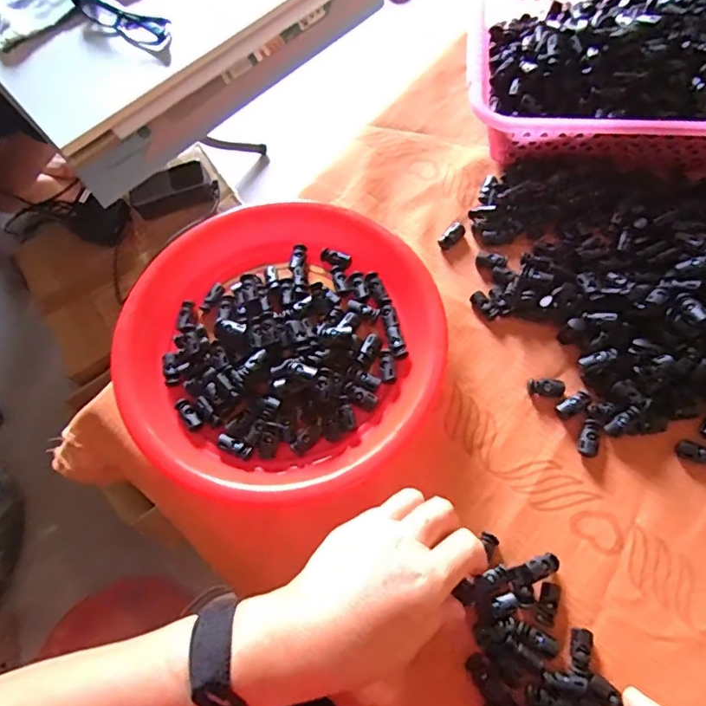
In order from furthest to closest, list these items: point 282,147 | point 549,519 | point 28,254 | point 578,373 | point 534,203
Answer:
1. point 282,147
2. point 28,254
3. point 534,203
4. point 578,373
5. point 549,519

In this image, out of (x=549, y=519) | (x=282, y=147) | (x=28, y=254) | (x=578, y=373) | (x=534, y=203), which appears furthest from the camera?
(x=282, y=147)

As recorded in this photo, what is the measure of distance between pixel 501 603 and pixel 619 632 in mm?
79

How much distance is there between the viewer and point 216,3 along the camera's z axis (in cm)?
66.6

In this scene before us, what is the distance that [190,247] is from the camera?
18.37 inches

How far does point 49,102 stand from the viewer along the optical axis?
24.71 inches

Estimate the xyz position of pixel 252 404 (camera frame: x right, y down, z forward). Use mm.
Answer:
(-78, 40, 417)

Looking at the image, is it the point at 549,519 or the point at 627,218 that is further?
the point at 627,218

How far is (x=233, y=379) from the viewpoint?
1.382 feet

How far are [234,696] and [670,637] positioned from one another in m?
0.284

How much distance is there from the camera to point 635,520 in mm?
390

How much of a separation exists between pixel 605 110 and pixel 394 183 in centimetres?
19.0

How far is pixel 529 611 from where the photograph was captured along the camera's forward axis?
36.9 cm

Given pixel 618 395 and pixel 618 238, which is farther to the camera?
pixel 618 238

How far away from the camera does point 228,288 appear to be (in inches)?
18.33

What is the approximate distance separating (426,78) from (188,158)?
19.99 inches

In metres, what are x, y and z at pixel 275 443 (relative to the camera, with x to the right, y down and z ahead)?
(-0.059, 0.067, 0.403)

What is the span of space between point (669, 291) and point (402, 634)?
32.2 centimetres

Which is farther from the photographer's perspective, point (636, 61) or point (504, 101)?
point (504, 101)

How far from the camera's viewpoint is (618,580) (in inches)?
14.85

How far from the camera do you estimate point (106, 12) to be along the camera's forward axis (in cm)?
62.1

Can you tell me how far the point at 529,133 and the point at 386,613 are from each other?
400 mm

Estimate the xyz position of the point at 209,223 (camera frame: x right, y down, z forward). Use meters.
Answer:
(-0.126, -0.113, 0.466)
